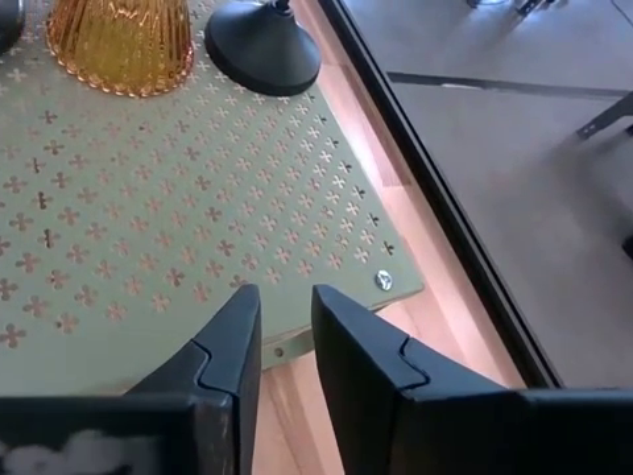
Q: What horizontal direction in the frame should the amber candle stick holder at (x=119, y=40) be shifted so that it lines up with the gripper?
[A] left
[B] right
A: [B]
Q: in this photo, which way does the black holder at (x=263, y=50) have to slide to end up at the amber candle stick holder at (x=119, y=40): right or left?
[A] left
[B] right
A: [A]
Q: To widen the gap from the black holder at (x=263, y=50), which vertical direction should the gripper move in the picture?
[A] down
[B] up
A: [A]
